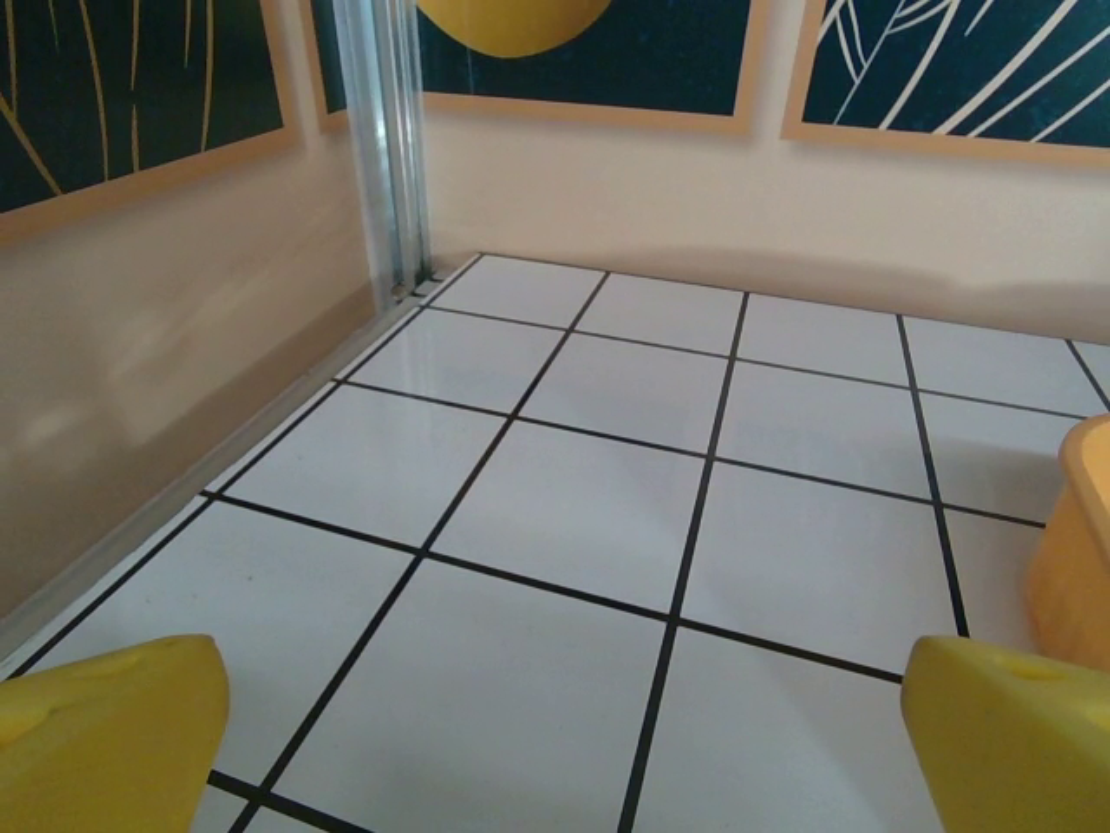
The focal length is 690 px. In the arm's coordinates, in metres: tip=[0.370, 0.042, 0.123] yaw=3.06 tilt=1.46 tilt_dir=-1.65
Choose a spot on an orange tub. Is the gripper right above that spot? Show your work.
Orange tub: at (1076, 556)
Going straight down, the gripper lands: below the picture
Error right in the picture ≈ 0.165 m
Error up in the picture ≈ 0.098 m
Picture right, in the arm's axes = (cos(yaw), sin(yaw)) = (cos(3.06), sin(3.06)) = (-0.997, 0.082)
Picture up, in the arm's axes = (-sin(yaw), cos(yaw)) = (-0.082, -0.997)
Move = error right × picture right + error up × picture up = 0.165 × (-0.997, 0.082) + 0.098 × (-0.082, -0.997) = (-0.173, -0.084) m
Goal = tip + move = (0.370, 0.042) + (-0.173, -0.084) = (0.197, -0.042) m
Distance to move = √((-0.173)² + (-0.084)²) = 0.192 m
Lined up (within 0.02 m)? 0.192 ≥ 0.02, so no
